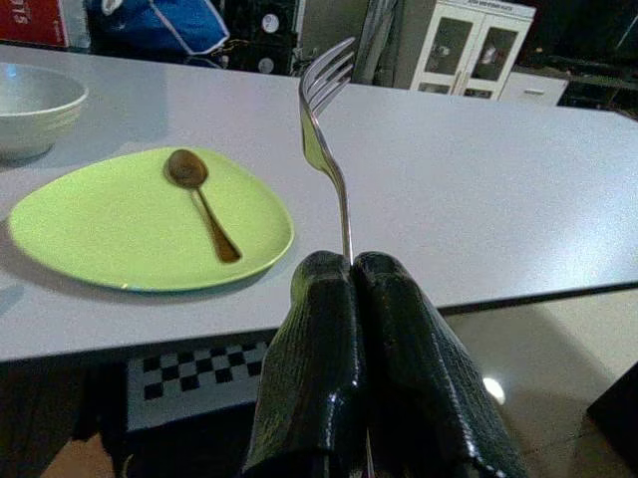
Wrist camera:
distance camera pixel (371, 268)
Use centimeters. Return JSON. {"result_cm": 8.8}
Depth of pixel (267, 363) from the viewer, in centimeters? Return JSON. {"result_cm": 6.6}
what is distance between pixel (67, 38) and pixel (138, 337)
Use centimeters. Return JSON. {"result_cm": 74.6}
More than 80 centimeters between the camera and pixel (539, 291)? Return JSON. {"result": false}
